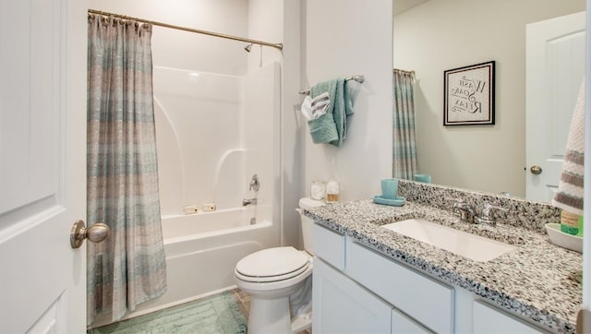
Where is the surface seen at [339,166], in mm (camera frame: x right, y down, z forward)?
(309, -3, 1856)

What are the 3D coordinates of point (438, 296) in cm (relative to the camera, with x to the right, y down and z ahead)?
(37, 34, 68)

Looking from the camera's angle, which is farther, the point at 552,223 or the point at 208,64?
the point at 208,64

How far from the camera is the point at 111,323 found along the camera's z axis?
67.1 inches

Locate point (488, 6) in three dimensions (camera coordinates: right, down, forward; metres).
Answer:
(0.79, -0.66, 1.08)

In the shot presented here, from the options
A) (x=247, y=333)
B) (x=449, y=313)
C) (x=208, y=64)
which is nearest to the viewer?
(x=449, y=313)

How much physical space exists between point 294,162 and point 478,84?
144 centimetres

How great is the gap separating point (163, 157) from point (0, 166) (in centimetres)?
232

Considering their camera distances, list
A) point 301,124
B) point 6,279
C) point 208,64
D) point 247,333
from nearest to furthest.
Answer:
point 6,279 < point 247,333 < point 301,124 < point 208,64

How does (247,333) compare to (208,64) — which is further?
(208,64)

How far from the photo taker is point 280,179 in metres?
2.26

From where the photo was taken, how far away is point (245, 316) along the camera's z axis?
177 centimetres

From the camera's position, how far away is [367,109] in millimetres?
1596

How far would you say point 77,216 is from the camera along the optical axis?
0.66m

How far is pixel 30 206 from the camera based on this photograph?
1.52 ft

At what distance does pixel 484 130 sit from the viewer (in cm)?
112

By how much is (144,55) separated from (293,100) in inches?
43.7

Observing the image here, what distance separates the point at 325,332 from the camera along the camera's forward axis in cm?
111

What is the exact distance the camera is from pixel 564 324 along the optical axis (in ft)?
1.51

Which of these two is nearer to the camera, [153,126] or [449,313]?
[449,313]

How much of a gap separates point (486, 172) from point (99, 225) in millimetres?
1367

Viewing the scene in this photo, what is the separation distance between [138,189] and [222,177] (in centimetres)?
112

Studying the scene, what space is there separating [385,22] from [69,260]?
1665mm
